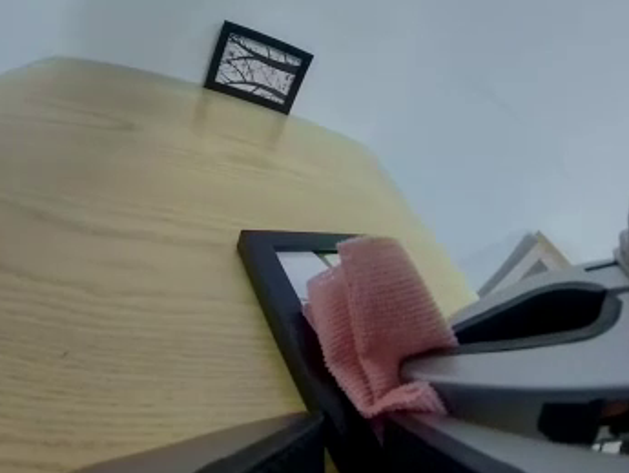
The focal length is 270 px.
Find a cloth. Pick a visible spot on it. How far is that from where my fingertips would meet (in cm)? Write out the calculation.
Where the fingertips would meet: pixel (369, 399), depth ≈ 11.0 cm
Cloth: pixel (374, 322), depth ≈ 10.7 cm
Forward = object depth - fingertip depth = 10.7 - 11.0 = -0.3 cm
Right of the fingertips ≈ 0.1 cm
Down from the fingertips ≈ -3.4 cm
Total distance = sqrt(forward^2 + right^2 + down^2) = sqrt((-0.3)^2 + 0.1^2 + (-3.4)^2) = 3.4 cm
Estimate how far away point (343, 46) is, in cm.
38.7
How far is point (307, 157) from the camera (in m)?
0.33
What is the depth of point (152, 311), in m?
0.11
